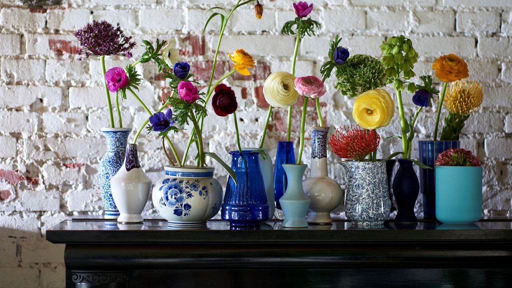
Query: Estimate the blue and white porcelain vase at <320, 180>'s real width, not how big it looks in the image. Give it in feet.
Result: 0.3
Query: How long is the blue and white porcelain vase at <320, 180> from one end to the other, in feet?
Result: 0.8
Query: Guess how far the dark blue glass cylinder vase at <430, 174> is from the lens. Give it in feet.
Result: 6.4
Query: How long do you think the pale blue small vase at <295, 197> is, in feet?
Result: 0.5
